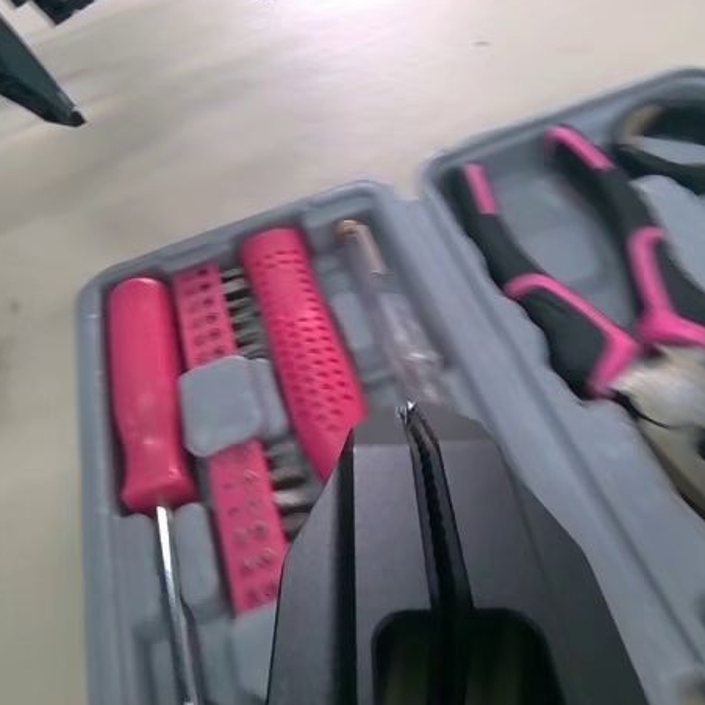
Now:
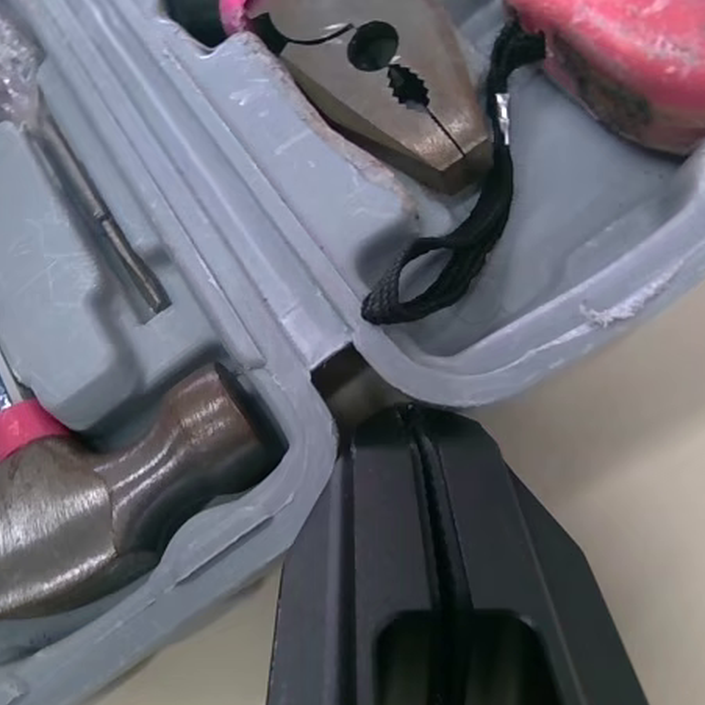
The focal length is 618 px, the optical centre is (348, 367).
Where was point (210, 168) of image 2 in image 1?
[580, 495]
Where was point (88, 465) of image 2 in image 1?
hidden
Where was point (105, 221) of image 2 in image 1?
hidden
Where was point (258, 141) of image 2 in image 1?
[622, 490]
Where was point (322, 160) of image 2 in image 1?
[674, 522]
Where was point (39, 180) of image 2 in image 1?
hidden
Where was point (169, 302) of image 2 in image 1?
hidden
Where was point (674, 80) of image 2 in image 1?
out of view
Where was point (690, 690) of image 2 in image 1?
out of view
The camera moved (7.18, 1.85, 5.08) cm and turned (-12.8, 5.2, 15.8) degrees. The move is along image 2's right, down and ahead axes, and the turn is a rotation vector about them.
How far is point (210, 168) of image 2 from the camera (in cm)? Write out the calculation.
In image 1: (580, 495)
Lens distortion: small
Without the rotation = (580, 495) rotated by (12.8, -5.2, -15.8) degrees = (523, 298)
Shift in x = 523 - 210 = 313 px
Pixels from centre = 523 - 348 = 175 px
Depth = (focal length * move right - pixels from centre * move ahead) / shift = (618 * 7.18 - 175 * 5.08) / 313 = (4437.24 - 889) / 313 = 3548.24 / 313 = 11.3 cm
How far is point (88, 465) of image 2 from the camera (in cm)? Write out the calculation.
In image 1: hidden, so can't triangulate
Estimated depth: about 10.0 cm
